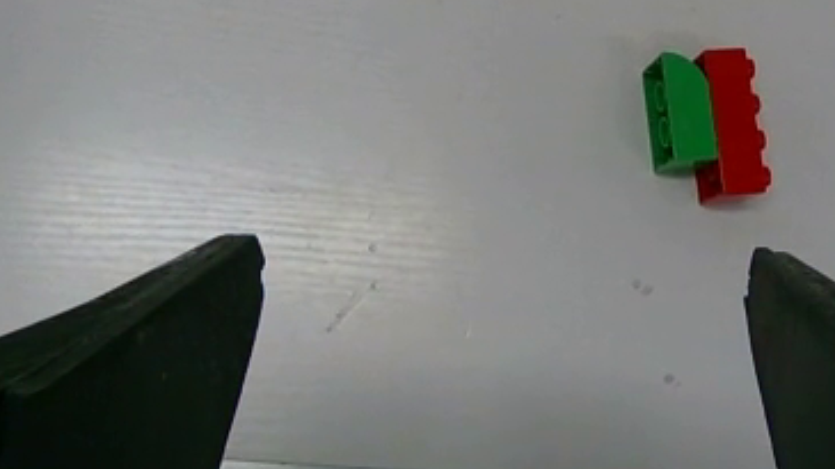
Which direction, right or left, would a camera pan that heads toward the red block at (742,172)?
right

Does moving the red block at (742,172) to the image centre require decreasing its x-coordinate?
yes

